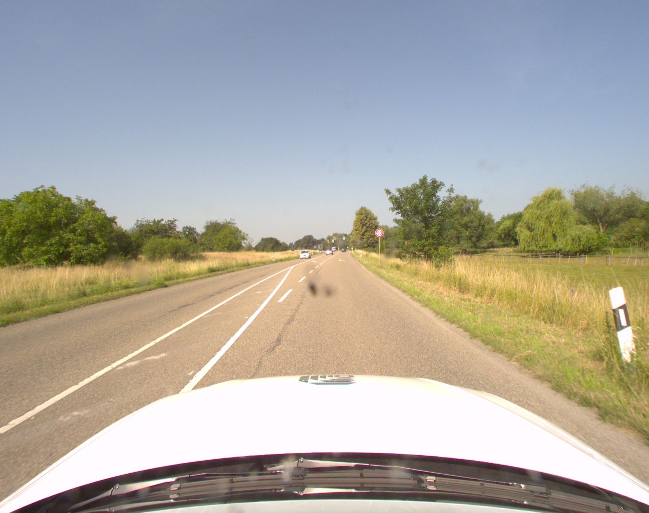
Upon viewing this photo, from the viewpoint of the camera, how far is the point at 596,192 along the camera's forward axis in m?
78.2

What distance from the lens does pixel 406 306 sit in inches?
352

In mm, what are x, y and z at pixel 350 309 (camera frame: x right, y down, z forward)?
(642, 1299, 8440)

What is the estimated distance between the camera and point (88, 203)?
1205 inches

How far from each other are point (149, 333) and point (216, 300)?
4.10 meters

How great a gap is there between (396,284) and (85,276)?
2070 centimetres

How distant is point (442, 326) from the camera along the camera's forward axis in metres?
6.51

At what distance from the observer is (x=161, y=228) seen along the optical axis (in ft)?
236

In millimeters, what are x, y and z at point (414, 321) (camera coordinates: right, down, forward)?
(1880, 1343, 7145)

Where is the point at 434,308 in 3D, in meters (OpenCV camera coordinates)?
(2.62, 1.22, 8.13)

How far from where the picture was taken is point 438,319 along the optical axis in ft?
23.9

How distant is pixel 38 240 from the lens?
26019 millimetres

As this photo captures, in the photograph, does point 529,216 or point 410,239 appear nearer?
point 410,239

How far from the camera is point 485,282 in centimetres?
1090

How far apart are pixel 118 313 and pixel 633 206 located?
10439cm

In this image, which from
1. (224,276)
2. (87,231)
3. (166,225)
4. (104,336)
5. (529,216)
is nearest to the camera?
(104,336)

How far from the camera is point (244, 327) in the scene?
22.2 ft

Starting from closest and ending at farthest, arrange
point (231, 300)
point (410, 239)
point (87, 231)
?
point (231, 300) → point (410, 239) → point (87, 231)

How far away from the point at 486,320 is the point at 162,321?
270 inches

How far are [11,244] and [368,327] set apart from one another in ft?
111

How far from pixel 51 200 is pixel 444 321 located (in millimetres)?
32909

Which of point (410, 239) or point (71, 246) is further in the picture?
point (71, 246)

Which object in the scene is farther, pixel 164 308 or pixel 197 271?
pixel 197 271
